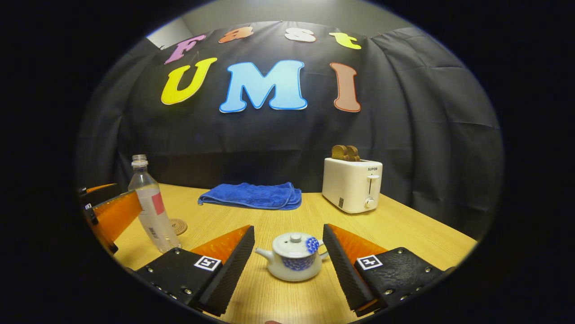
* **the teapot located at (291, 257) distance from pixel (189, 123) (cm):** 64.1
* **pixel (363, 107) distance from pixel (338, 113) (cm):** 15.1
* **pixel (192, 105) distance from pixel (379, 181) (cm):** 76.0
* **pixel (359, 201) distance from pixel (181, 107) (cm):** 79.1
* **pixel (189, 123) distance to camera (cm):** 48.3
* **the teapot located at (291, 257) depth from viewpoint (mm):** 129
